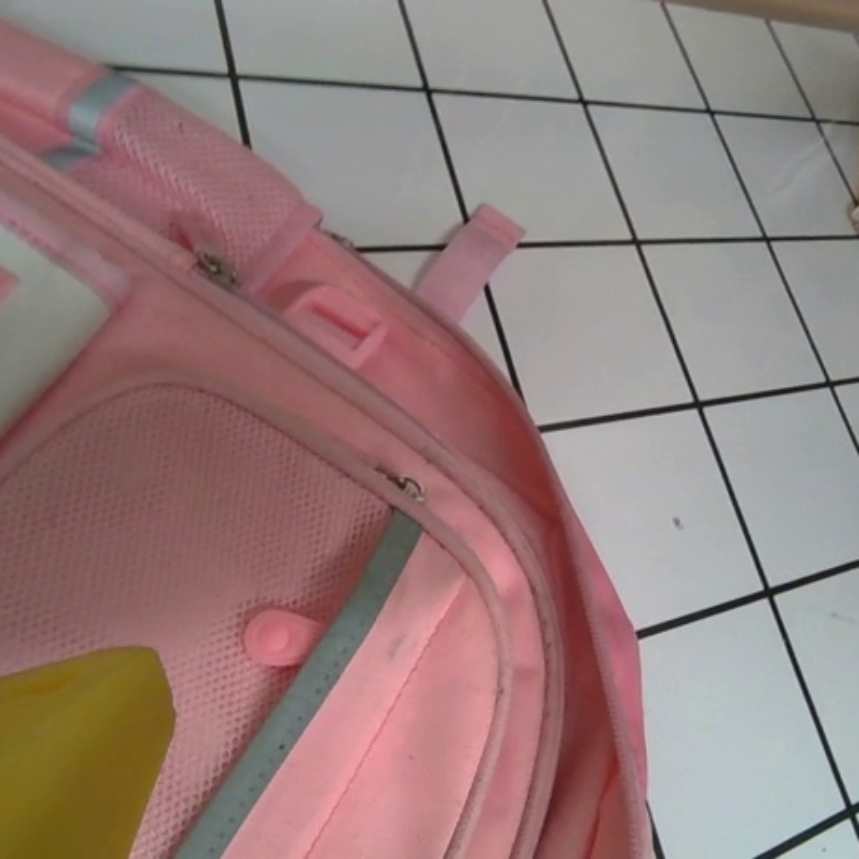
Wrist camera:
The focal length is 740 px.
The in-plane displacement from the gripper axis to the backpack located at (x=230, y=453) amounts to 8.4 cm to the left and 2.9 cm down.
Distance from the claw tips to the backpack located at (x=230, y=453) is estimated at 14.1 cm.
